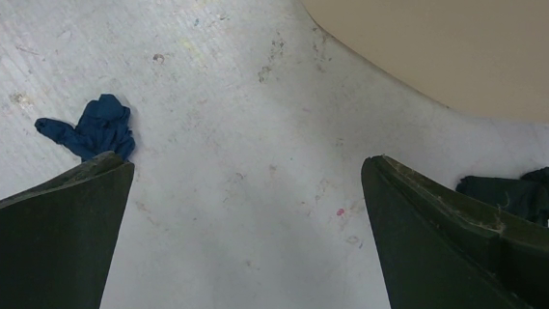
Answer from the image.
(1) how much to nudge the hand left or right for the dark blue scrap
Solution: left by 8.6 cm
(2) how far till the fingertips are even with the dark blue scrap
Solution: 6.1 cm
